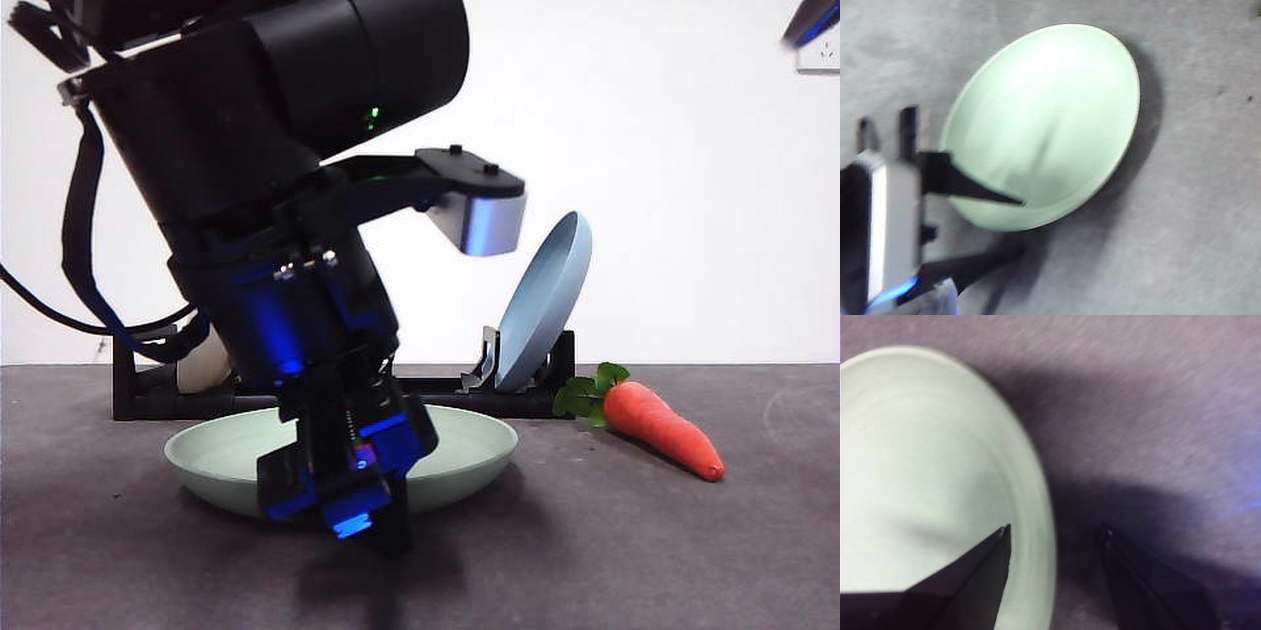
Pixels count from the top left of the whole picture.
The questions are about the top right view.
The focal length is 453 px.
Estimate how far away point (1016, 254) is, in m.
0.379
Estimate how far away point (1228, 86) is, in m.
0.355
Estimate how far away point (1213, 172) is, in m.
0.335
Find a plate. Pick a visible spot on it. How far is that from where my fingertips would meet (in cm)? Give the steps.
Where the fingertips would meet: pixel (1115, 296), depth ≈ 13.4 cm
Plate: pixel (1048, 109), depth ≈ 42.6 cm
Forward = object depth - fingertip depth = 42.6 - 13.4 = 29.2 cm
Right of the fingertips ≈ -6.3 cm
Down from the fingertips ≈ -12.0 cm
Distance = sqrt(forward^2 + right^2 + down^2) = sqrt(29.2^2 + (-6.3)^2 + (-12.0)^2) = 32.2 cm
